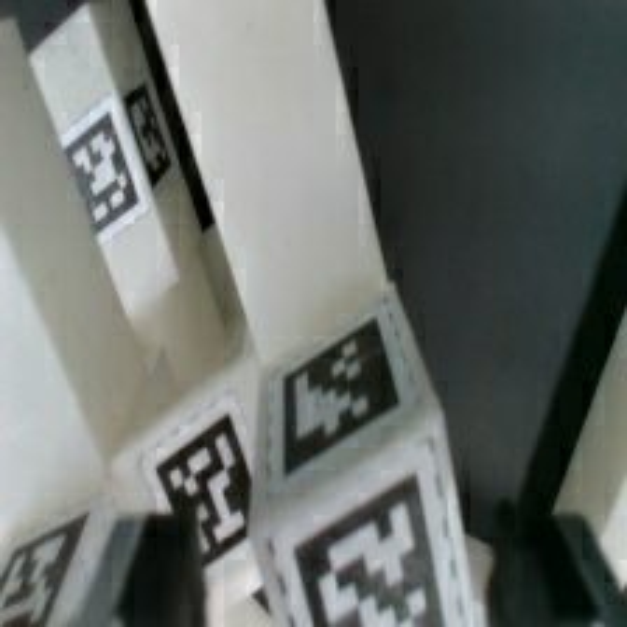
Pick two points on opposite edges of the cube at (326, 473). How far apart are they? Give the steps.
Physical size ≈ 3.2 cm
Opposite edges: (257, 485), (450, 454)
Size in pixels = √((450 - 257)² + (485 - 454)²) = 195 px
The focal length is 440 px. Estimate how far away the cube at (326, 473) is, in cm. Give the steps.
Depth = focal length × physical size / size in pixels = 440 × 3.2 / 195 = 7.2 cm
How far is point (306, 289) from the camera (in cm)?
9.6
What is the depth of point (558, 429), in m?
0.223
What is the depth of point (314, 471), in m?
0.073
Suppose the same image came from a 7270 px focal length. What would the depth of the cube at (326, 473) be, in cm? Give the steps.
Depth = focal length × physical size / size in pixels = 7270 × 3.2 / 195 = 119.3 cm
